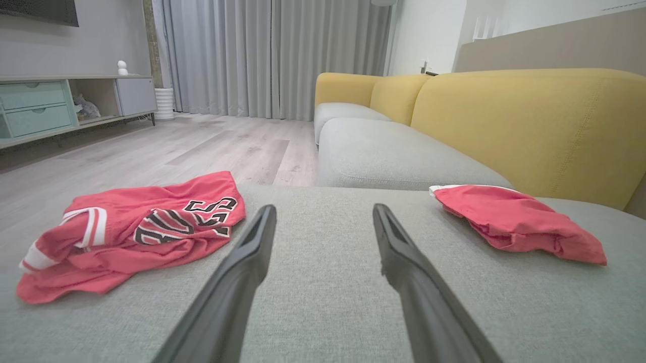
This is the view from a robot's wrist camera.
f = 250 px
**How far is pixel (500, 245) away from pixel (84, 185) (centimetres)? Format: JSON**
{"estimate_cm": 171.5}

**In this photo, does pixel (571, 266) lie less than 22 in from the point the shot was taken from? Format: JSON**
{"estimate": true}

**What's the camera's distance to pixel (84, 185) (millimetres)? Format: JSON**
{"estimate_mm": 1217}

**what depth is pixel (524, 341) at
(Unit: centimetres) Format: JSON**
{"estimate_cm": 20.1}

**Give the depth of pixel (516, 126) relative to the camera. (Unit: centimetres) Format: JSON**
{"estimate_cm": 79.4}

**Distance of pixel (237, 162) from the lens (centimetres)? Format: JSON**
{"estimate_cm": 170.7}

